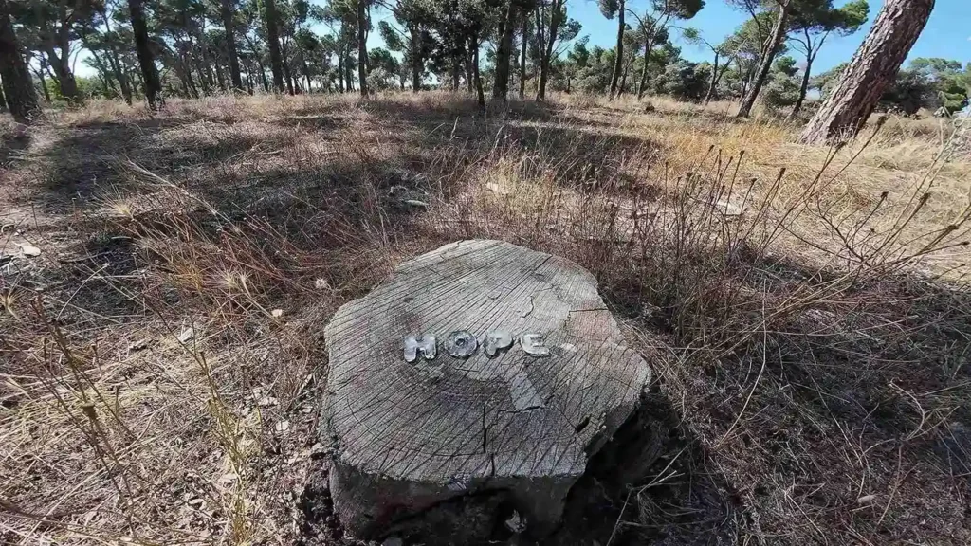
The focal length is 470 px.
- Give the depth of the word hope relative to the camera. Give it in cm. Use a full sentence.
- The word hope lies at roughly 62.4 centimetres from the camera.
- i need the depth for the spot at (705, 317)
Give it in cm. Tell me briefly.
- The spot at (705, 317) sits 87.9 centimetres from the camera.
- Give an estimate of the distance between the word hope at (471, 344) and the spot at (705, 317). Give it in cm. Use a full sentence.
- The distance of the word hope at (471, 344) from the spot at (705, 317) is about 50.0 centimetres.
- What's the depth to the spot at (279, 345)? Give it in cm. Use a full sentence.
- The picture puts the spot at (279, 345) at a depth of 83.5 centimetres.
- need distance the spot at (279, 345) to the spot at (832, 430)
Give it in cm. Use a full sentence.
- Between the spot at (279, 345) and the spot at (832, 430), the distance is 92.5 centimetres.
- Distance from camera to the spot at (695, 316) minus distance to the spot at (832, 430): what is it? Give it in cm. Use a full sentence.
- The camera's distance to the spot at (695, 316) is greater than its distance to the spot at (832, 430) by 12.9 centimetres.
